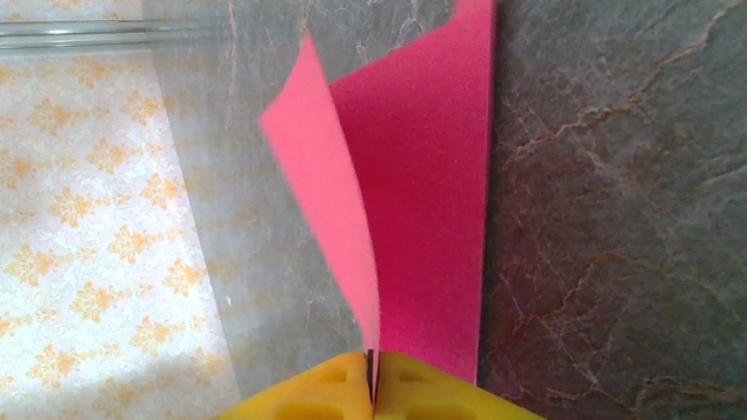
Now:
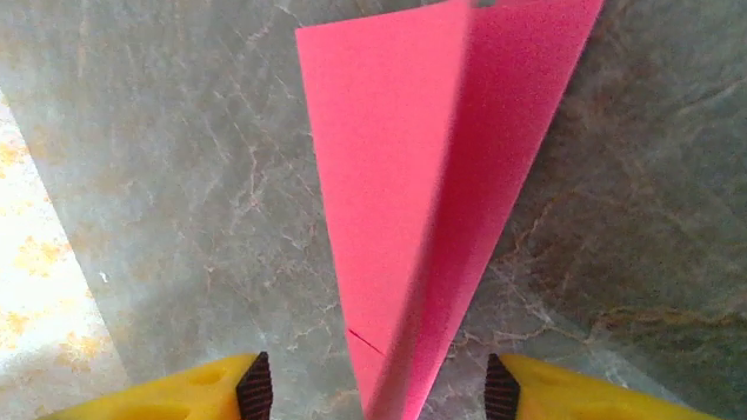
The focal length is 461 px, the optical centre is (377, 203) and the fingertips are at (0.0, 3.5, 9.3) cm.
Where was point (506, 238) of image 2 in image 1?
[554, 294]
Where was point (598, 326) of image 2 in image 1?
[642, 394]
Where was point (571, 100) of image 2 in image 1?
[606, 167]
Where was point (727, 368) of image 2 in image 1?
out of view
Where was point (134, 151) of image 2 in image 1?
[259, 192]
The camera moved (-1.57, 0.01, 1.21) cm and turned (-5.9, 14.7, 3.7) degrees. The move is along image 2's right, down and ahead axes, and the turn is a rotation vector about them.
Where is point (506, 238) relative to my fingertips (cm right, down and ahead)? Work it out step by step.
In image 1: (554, 294)
Lens distortion: small
With the camera's turn undone = (554, 294) rotated by (5.9, -14.7, -3.7) degrees = (430, 234)
Disparity in x = 430 − 506 = -76 px
Pixels from centre = 430 − 377 = 53 px
Depth = (focal length × move right − pixels from centre × move ahead) ÷ disparity = (461 × (-1.57) − 53 × 1.21) ÷ (-76) = (-723.77 − 64.13) ÷ (-76) = -787.9 ÷ (-76) = 10.4 cm
Right of the camera = (x − centre x) × depth ÷ focal length = (506 − 377) × 10.4 ÷ 461 = 2.9 cm
Down from the camera = (y − centre y) × depth ÷ focal length = (238 − 203) × 10.4 ÷ 461 = 0.8 cm
Offset = (right, down, depth) − fingertips = (2.9, 0.8, 10.4) − (0.0, 3.5, 9.3) = (2.9, -2.7, 1.1) cm
Is that point where the fingertips would close? no
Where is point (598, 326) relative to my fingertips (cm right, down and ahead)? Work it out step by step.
In image 1: (642, 394)
Lens distortion: small
With the camera's turn undone = (642, 394) rotated by (5.9, -14.7, -3.7) degrees = (505, 313)
Disparity in x = 505 − 598 = -93 px
Pixels from centre = 505 − 377 = 128 px
Depth = (focal length × move right − pixels from centre × move ahead) ÷ disparity = (461 × (-1.57) − 128 × 1.21) ÷ (-93) = (-723.77 − 154.88) ÷ (-93) = -878.65 ÷ (-93) = 9.4 cm
Right of the camera = (x − centre x) × depth ÷ focal length = (598 − 377) × 9.4 ÷ 461 = 4.5 cm
Down from the camera = (y − centre y) × depth ÷ focal length = (326 − 203) × 9.4 ÷ 461 = 2.5 cm
Offset = (right, down, depth) − fingertips = (4.5, 2.5, 9.4) − (0.0, 3.5, 9.3) = (4.5, -1.0, 0.1) cm
Is that point where the fingertips would close? maybe
